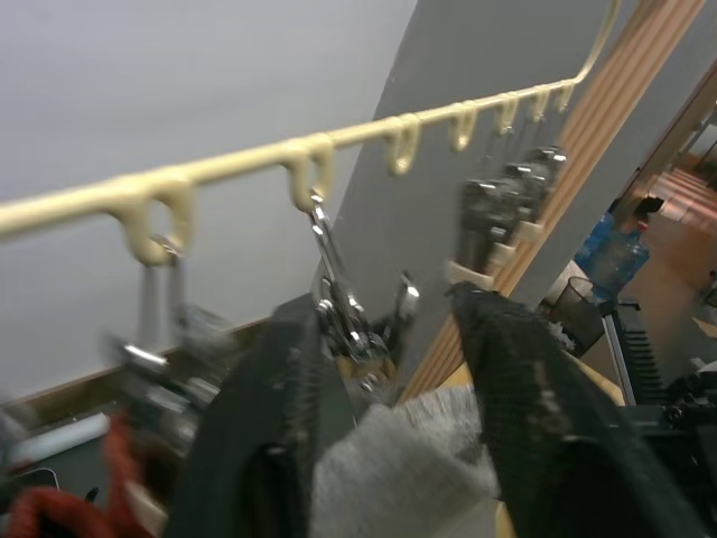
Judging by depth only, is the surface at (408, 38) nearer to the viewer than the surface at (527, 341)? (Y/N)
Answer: N
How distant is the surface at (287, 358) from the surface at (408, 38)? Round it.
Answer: 94 centimetres
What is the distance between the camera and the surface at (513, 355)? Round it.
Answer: 7 centimetres
